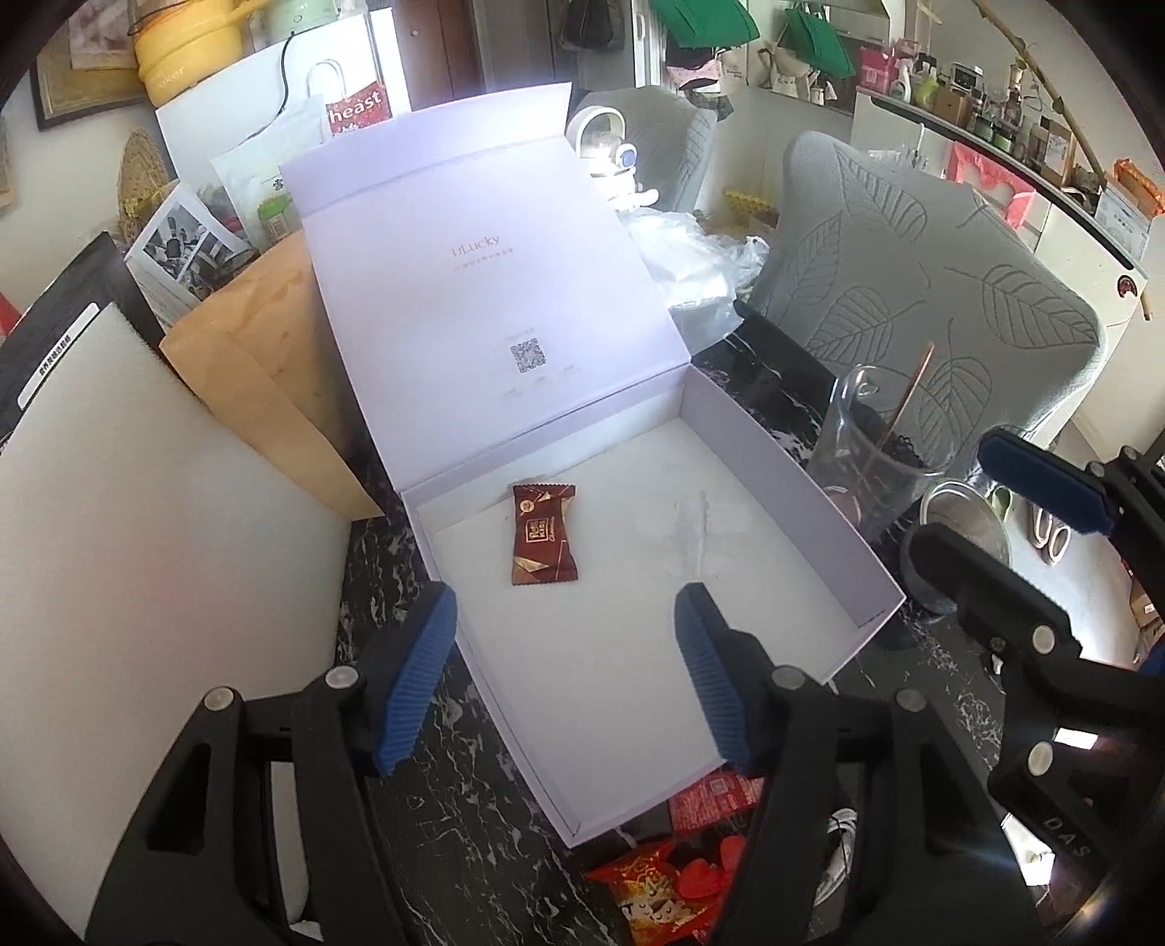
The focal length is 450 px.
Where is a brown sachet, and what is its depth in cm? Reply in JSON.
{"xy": [544, 559], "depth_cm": 28.2}
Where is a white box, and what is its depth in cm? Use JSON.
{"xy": [685, 490], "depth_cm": 31.3}
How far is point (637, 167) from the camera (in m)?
0.557
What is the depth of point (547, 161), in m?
0.297
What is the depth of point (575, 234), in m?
0.296
